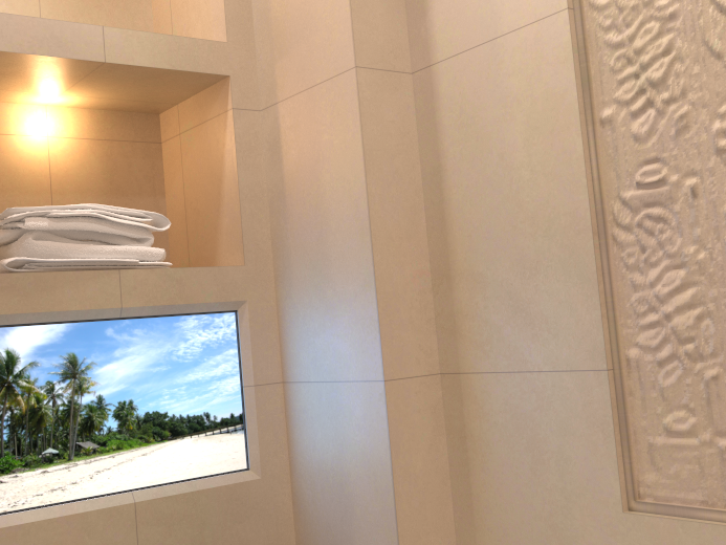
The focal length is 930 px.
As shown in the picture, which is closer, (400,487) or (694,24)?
(694,24)

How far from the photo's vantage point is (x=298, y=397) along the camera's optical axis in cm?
210

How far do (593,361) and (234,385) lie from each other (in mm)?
833

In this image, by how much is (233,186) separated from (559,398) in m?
0.90

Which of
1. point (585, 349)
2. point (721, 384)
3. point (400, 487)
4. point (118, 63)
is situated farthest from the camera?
point (118, 63)

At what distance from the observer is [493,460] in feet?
6.01

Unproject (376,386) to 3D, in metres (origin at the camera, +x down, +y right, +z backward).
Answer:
(0.23, 0.03, -1.87)

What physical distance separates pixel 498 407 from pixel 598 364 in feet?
0.86

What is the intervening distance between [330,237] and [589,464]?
70cm

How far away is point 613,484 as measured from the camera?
1610 mm

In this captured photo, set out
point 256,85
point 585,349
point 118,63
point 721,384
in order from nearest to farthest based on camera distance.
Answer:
point 721,384
point 585,349
point 118,63
point 256,85

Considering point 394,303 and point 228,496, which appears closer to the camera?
point 394,303

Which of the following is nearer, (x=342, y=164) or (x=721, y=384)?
(x=721, y=384)

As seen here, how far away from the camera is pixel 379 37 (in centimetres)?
194

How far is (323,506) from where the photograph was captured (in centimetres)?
203

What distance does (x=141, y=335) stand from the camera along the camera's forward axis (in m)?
1.96

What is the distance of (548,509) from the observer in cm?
173

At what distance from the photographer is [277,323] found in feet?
7.07

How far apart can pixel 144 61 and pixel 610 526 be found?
1.33 metres

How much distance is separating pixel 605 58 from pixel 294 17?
2.45 ft

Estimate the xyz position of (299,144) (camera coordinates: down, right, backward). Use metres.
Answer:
(-0.29, -0.14, -2.06)

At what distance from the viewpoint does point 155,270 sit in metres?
1.98

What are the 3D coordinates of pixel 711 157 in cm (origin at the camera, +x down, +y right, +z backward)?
(-18, 55, -147)
